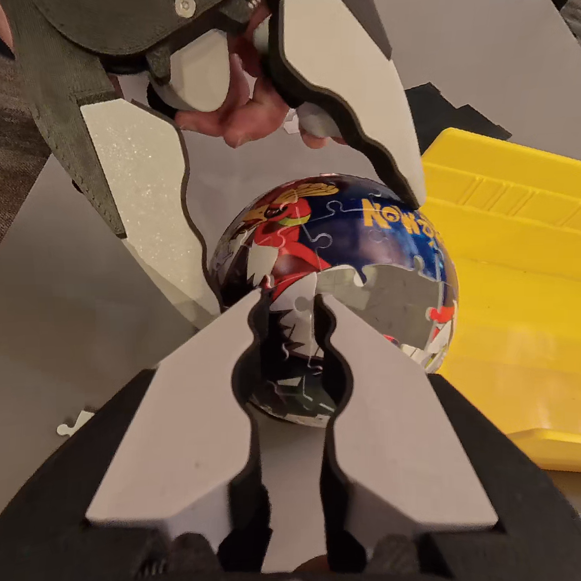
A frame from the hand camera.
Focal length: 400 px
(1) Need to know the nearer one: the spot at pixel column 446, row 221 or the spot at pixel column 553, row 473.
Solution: the spot at pixel column 553, row 473
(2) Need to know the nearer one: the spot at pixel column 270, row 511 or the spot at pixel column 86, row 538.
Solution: the spot at pixel column 86, row 538
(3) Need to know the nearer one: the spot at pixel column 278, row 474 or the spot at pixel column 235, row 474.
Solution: the spot at pixel column 235, row 474
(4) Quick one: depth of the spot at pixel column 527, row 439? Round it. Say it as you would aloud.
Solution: sixteen centimetres
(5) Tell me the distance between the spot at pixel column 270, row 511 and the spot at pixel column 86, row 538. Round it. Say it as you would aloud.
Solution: seventeen centimetres
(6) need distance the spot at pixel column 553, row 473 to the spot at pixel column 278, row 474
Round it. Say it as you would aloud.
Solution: nineteen centimetres
